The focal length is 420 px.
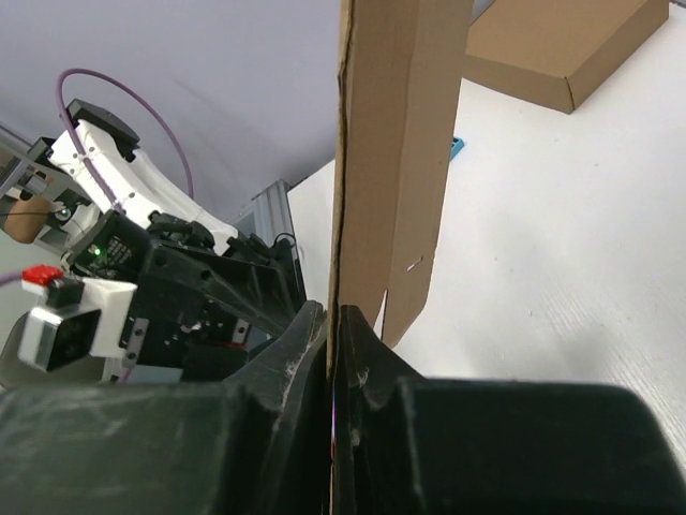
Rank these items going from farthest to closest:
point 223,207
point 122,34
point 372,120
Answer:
point 223,207 → point 122,34 → point 372,120

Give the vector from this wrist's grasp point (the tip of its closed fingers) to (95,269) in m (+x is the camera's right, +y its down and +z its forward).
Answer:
(-0.196, -0.006, 0.190)

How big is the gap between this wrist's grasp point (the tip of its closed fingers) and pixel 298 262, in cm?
64.4

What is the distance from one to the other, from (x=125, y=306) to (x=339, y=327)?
255mm

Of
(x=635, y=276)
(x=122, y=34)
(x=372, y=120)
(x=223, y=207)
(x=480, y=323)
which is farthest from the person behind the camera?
(x=223, y=207)

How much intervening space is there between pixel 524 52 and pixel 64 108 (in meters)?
0.639

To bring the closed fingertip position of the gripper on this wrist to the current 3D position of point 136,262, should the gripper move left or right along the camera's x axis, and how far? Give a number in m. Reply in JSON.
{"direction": "left", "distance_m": 0.170}

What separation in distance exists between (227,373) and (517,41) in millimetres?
649

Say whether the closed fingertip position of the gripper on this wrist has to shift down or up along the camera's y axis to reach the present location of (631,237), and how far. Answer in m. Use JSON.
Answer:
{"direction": "up", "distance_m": 0.038}

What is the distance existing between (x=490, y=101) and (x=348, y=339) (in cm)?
72.1

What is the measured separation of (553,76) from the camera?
581 mm

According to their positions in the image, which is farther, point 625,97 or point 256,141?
point 256,141

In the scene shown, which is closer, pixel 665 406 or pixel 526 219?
pixel 665 406

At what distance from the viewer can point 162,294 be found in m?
0.303

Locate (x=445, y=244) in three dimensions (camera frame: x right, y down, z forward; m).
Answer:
(0.155, -0.015, 0.621)

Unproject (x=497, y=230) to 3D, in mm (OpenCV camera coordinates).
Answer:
(218, -33, 582)

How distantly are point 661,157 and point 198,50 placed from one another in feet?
2.342

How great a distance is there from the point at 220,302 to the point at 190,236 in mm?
169

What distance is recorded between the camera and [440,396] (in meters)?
0.032

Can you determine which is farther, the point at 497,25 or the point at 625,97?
the point at 497,25

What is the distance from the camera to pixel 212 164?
2.972 feet

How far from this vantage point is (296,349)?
0.093 meters

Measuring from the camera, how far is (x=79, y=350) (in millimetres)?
291

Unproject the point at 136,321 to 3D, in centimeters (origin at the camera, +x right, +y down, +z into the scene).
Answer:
(-15.0, 4.9, 30.8)

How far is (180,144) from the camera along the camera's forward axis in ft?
2.797

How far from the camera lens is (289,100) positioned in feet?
2.728

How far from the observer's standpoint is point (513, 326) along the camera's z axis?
0.503 meters
